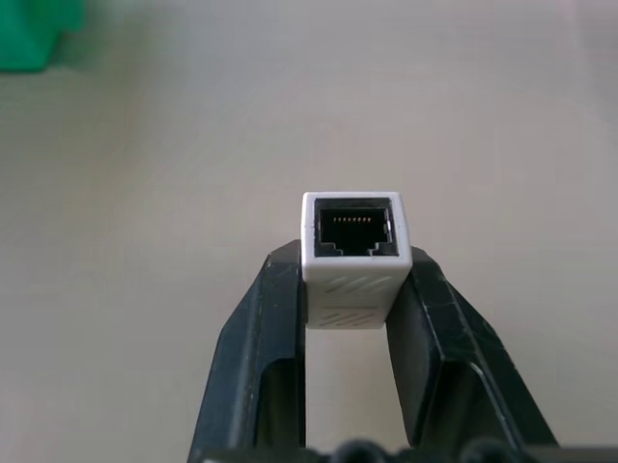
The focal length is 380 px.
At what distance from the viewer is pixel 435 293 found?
0.232 ft

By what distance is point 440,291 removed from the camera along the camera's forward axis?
71 millimetres

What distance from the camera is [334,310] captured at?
0.283 feet

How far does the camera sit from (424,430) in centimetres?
6.7

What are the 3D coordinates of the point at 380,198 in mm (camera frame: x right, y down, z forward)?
(15, -7, 81)

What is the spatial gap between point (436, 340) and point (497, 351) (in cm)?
1.0

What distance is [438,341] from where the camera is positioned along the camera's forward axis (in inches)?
2.47

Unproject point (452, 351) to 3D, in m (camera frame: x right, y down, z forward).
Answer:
(0.023, 0.019, 0.062)

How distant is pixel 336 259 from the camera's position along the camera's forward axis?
0.243 feet

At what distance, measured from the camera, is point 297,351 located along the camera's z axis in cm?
6.1

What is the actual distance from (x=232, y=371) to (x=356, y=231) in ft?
0.12

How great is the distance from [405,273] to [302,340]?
0.03 meters

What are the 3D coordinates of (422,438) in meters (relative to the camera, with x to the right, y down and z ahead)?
(0.021, 0.037, 0.068)

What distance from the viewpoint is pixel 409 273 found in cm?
7.7

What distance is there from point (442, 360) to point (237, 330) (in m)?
0.03

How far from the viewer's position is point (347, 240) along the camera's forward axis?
0.08 m

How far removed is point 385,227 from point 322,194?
15 mm
